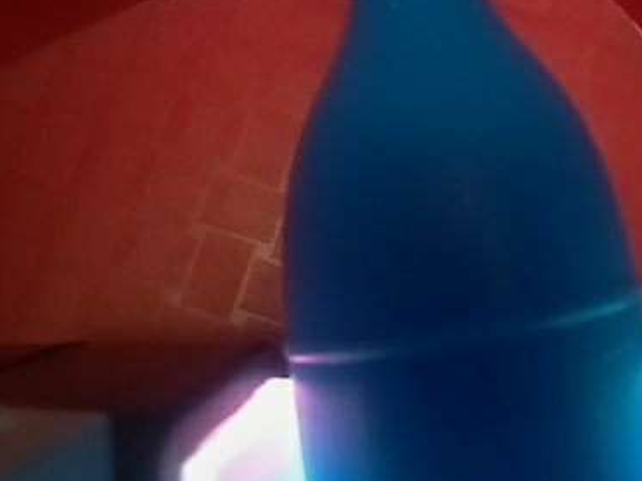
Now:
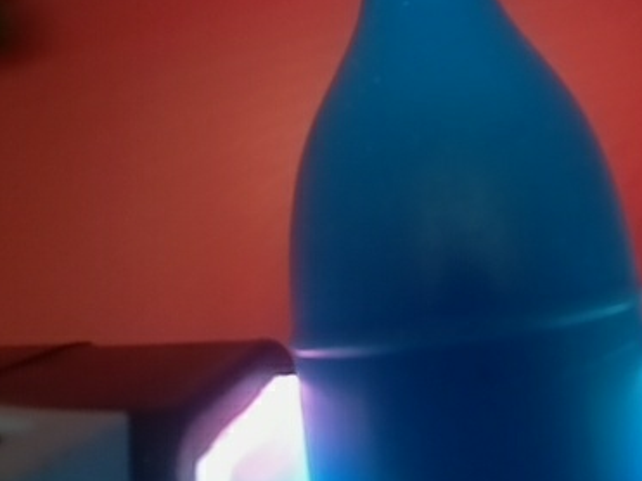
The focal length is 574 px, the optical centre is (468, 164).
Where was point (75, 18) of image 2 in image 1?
out of view
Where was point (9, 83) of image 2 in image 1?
out of view
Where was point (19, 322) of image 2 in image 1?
out of view
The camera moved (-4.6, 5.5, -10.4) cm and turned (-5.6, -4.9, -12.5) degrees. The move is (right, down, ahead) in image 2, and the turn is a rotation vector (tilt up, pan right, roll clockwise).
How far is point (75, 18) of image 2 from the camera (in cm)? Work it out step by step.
Same point in image 1: out of view, so can't triangulate
Depth ≈ 15.9 cm
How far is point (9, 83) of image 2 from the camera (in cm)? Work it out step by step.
Same point in image 1: out of view, so can't triangulate
Depth ≈ 15.7 cm
